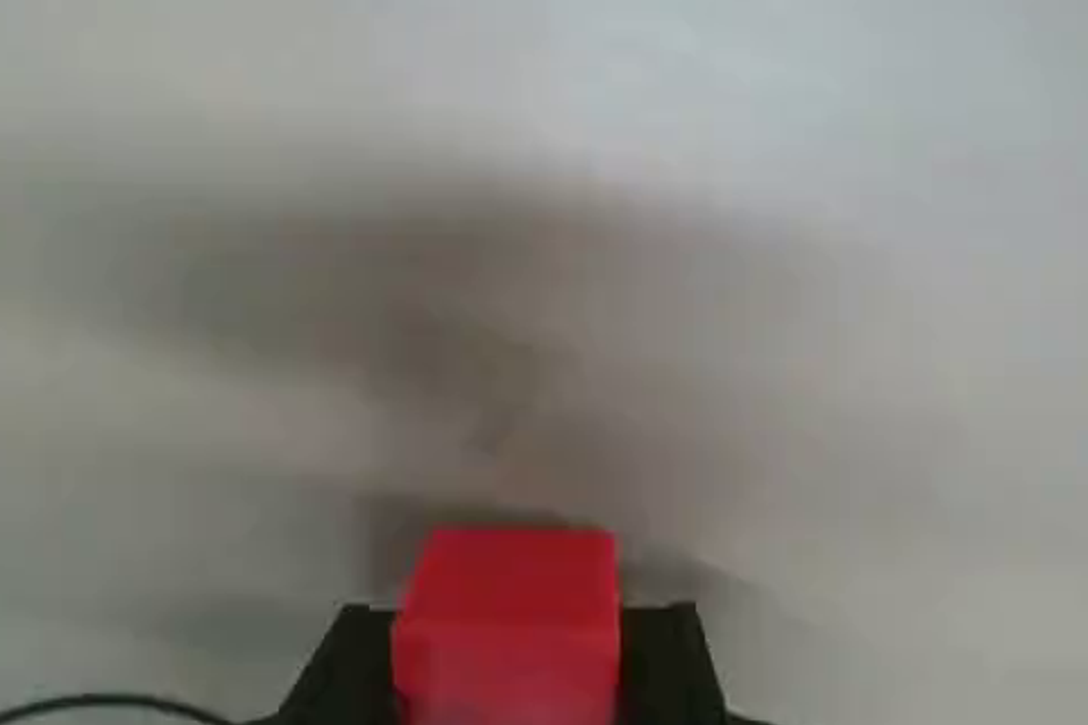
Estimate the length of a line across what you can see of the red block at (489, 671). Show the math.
True size ~ 3.1 cm
Edge pixels: (395, 671), (617, 671)
Size in pixels = 617 - 395 = 222 px
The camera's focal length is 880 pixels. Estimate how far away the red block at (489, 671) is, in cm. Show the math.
Depth = focal length * true size / size in pixels = 880 * 3.1 / 222 = 12.3 cm
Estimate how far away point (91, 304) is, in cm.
16.0
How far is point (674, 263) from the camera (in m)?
0.160
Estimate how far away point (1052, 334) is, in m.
0.164
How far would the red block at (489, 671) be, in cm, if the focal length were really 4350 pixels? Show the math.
Depth = focal length * true size / size in pixels = 4350 * 3.1 / 222 = 60.7 cm
